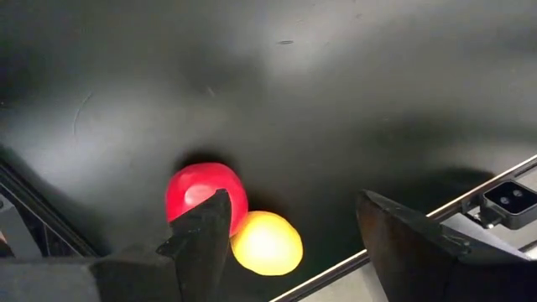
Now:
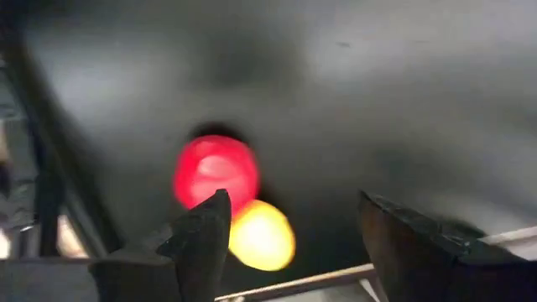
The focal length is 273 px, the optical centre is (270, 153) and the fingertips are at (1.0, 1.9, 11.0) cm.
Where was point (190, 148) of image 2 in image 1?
[173, 183]
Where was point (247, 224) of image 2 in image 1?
[249, 235]
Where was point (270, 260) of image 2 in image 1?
[281, 264]
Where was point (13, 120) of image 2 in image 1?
[3, 210]
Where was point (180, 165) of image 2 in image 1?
[168, 202]
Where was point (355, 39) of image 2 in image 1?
[291, 34]
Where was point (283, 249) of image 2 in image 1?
[292, 251]
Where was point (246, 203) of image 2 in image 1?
[242, 218]
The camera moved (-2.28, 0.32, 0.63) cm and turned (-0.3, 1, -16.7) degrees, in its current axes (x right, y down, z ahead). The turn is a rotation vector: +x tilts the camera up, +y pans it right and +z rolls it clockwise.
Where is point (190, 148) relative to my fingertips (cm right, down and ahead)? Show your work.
Match in image 1: (173, 183)
Lens distortion: small
With the camera's turn undone = (173, 183) rotated by (0.3, -1, 16.7) degrees = (163, 152)
Shift in x = 163 − 190 = -27 px
Pixels from centre = 163 − 270 = -107 px
Depth = (focal length × move right − pixels from centre × move ahead) ÷ shift = (273 × (-2.28) − (-107) × 0.63) ÷ (-27) = (-622.44 − (-67.41)) ÷ (-27) = -555.03 ÷ (-27) = 20.6 cm
Right of the camera = (x − centre x) × depth ÷ focal length = (190 − 270) × 20.6 ÷ 273 = -6.0 cm
Down from the camera = (y − centre y) × depth ÷ focal length = (148 − 153) × 20.6 ÷ 273 = -0.4 cm
From the fingertips = (right, down, depth) − fingertips = (-6.0, -0.4, 20.6) − (1.0, 1.9, 11.0) = (-7.0, -2.3, 9.6) cm
Would closing now pinch that exact spot? no
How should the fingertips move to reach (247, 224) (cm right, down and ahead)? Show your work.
Match in image 1: (249, 235)
Lens distortion: small
With the camera's turn undone = (249, 235) rotated by (0.3, -1, 16.7) degrees = (222, 223)
Shift in x = 222 − 247 = -25 px
Pixels from centre = 222 − 270 = -48 px
Depth = (focal length × move right − pixels from centre × move ahead) ÷ shift = (273 × (-2.28) − (-48) × 0.63) ÷ (-25) = (-622.44 − (-30.24)) ÷ (-25) = -592.2 ÷ (-25) = 23.7 cm
Right of the camera = (x − centre x) × depth ÷ focal length = (247 − 270) × 23.7 ÷ 273 = -2.0 cm
Down from the camera = (y − centre y) × depth ÷ focal length = (224 − 153) × 23.7 ÷ 273 = 6.2 cm
From the fingertips = (right, down, depth) − fingertips = (-2.0, 6.2, 23.7) − (1.0, 1.9, 11.0) = (-3.0, 4.3, 12.7) cm
Would closing now pinch that exact spot? no
